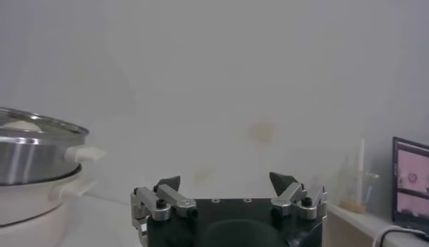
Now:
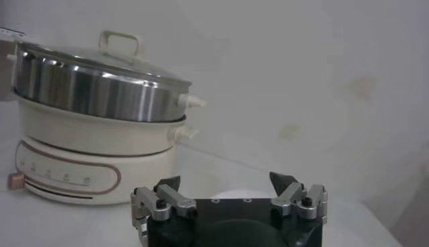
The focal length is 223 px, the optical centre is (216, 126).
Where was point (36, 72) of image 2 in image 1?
out of view
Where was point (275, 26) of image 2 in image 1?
[187, 77]
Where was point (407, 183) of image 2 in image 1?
hidden
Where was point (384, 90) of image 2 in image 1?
[279, 136]
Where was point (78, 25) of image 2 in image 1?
out of view
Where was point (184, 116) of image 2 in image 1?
[77, 168]
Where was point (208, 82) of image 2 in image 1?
[122, 127]
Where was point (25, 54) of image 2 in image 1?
out of view
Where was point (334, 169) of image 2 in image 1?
hidden
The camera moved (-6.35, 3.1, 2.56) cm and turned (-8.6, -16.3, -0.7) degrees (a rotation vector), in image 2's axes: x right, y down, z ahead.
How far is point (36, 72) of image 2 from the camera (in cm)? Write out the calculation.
In image 1: out of view, so can't triangulate
Estimated depth ≈ 29.2 cm
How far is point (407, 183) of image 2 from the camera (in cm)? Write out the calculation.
In image 1: hidden, so can't triangulate
Estimated depth ≈ 63.3 cm
